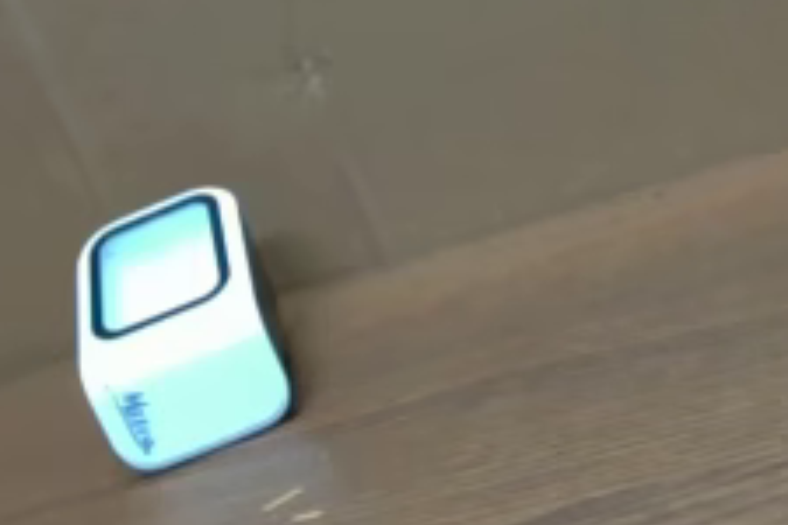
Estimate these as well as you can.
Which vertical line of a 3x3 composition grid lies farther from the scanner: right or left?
right
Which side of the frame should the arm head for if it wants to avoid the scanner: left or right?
right
